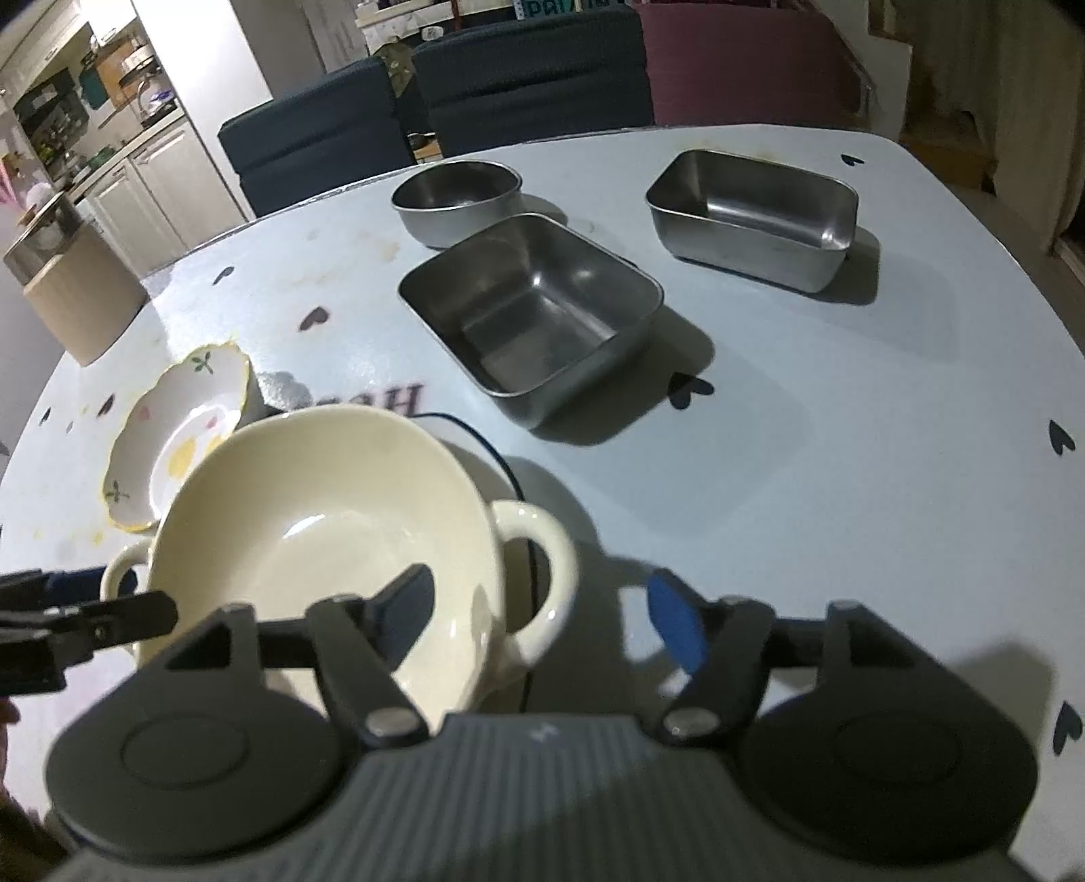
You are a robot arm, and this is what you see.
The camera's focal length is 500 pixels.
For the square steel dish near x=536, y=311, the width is 4 in.
